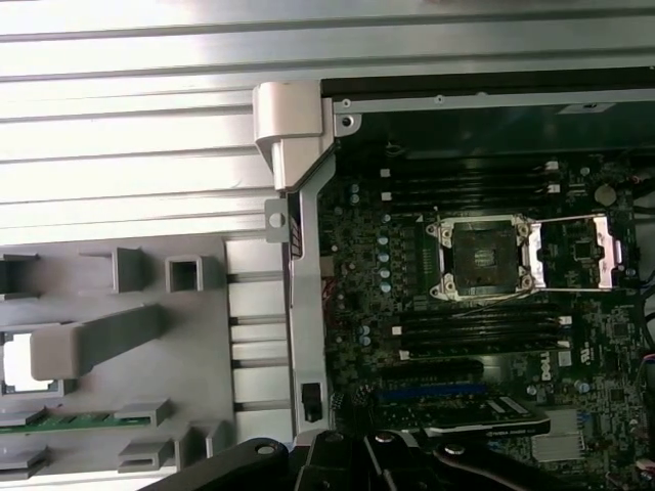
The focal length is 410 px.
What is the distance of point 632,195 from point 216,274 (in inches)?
15.56

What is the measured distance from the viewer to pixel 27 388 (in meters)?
0.352

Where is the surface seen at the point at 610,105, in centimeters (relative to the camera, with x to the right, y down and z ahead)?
(17.4, -8.9, 24.6)

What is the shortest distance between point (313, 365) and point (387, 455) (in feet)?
0.363

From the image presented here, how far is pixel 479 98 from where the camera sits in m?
0.215

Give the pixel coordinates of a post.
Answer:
[92,348]

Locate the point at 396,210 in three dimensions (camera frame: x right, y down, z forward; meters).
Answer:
(0.063, -0.036, 0.361)

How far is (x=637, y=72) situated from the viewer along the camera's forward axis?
217 mm

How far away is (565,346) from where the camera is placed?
1.120 ft

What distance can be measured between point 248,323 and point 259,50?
0.259 metres

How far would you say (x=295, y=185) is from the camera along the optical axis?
0.219 m

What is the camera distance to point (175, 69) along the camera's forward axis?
15.06 inches

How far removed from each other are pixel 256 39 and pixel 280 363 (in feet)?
1.009

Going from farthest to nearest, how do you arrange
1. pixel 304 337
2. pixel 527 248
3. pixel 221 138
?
1. pixel 221 138
2. pixel 527 248
3. pixel 304 337

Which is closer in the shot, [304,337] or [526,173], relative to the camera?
[304,337]

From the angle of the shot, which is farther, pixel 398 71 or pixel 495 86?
pixel 398 71

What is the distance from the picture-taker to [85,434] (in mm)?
365

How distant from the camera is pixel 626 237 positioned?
0.368 metres
